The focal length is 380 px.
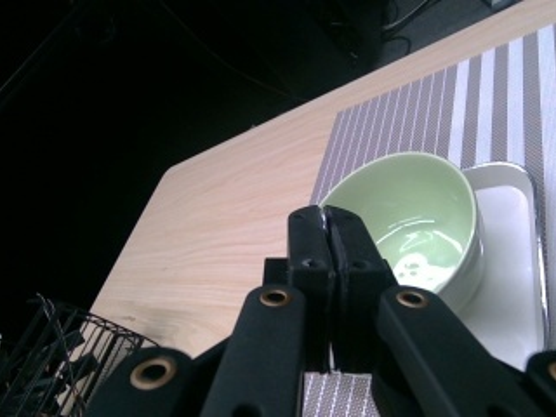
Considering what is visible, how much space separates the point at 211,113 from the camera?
5.318 feet

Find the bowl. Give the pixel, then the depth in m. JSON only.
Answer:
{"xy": [421, 216], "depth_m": 0.267}

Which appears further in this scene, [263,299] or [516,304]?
[516,304]

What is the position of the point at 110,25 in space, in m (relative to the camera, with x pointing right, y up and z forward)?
(-0.600, 0.656, 1.349)

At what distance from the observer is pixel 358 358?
0.081 meters

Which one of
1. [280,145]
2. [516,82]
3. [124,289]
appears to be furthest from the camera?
[124,289]

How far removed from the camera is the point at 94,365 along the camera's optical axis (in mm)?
482

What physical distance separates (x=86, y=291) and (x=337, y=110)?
111.3cm

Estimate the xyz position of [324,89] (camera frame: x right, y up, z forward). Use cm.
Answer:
(21.3, 55.2, 174.7)

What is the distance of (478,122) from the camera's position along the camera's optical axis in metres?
0.311

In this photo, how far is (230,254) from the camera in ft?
1.528

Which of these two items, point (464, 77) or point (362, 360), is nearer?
point (362, 360)

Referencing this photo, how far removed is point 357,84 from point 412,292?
447 millimetres

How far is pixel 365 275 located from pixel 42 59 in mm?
1425

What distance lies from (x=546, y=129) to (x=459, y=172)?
111 millimetres

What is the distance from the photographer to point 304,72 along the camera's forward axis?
168.5 cm

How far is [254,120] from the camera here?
1.795 meters

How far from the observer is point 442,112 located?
346 mm
